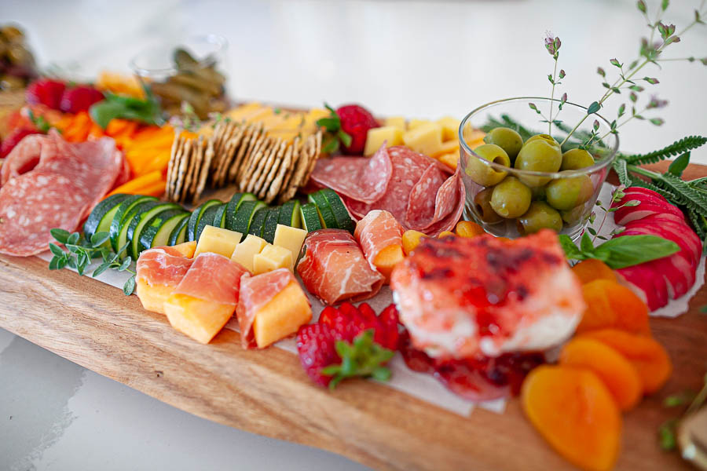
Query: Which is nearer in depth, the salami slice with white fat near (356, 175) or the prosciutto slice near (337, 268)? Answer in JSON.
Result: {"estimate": "prosciutto slice"}
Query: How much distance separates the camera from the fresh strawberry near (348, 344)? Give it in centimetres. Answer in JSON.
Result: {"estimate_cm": 23}
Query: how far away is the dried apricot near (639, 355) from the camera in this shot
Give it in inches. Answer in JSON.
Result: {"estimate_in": 8}
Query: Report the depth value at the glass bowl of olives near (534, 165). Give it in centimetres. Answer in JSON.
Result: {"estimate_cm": 25}
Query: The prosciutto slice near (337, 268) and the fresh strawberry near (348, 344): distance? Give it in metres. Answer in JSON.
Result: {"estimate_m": 0.04}
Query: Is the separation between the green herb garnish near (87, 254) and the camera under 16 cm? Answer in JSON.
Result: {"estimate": false}
